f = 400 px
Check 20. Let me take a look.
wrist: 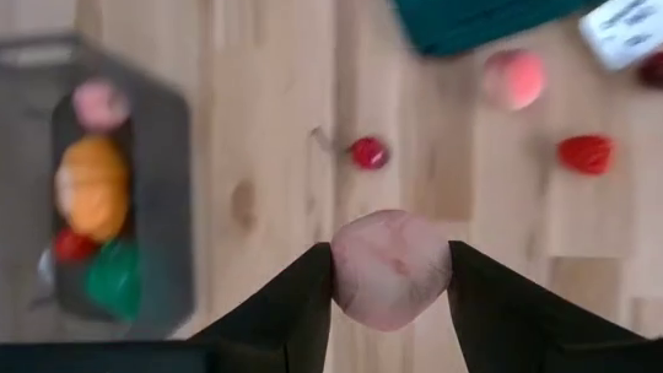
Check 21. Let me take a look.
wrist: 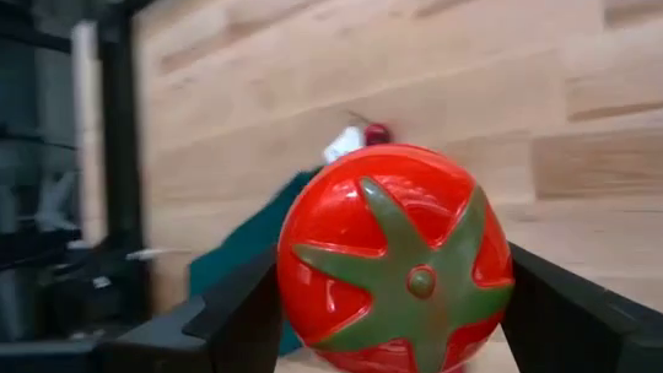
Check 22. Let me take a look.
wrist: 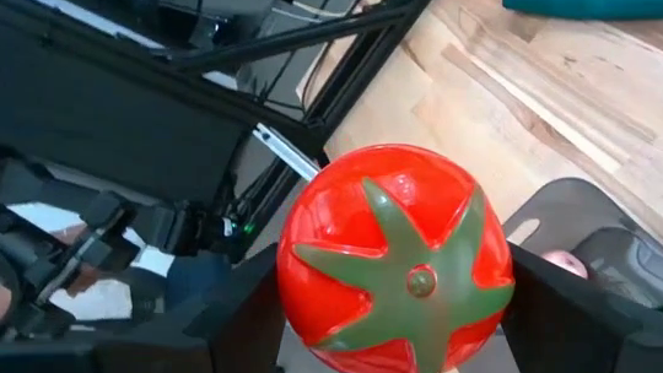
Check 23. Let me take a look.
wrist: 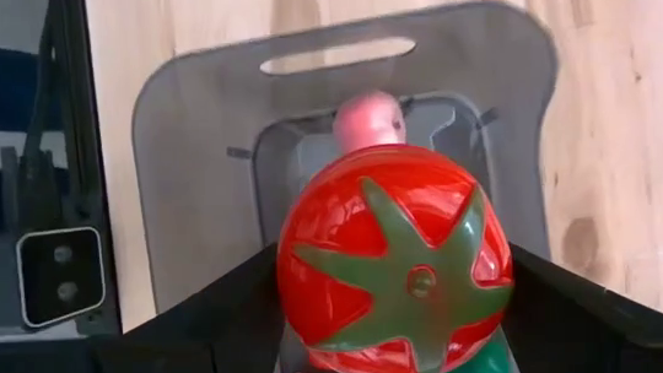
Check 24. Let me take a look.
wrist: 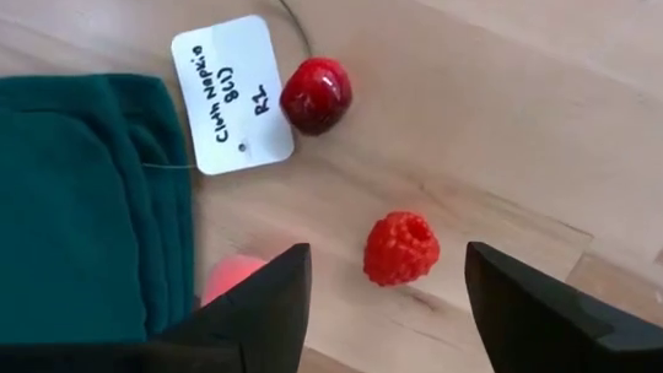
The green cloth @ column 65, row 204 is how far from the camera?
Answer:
The camera is 158mm from the green cloth @ column 65, row 204.
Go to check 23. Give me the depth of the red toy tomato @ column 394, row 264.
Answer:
76mm, roughly.
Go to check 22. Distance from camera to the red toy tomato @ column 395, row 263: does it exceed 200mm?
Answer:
no
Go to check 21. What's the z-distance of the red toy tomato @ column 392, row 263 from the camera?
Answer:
Estimated at 76mm.
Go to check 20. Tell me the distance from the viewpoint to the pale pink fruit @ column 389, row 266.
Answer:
Somewhere near 93mm.
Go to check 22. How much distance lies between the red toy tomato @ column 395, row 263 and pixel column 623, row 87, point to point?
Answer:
Roughly 320mm in a straight line.
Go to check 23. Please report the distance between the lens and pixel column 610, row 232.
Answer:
Approximately 185mm.
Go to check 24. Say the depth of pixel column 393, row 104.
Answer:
Depth: 132mm.
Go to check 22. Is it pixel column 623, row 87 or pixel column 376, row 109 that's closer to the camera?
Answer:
Should be pixel column 623, row 87.
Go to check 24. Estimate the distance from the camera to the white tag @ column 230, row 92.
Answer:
About 142mm from the camera.
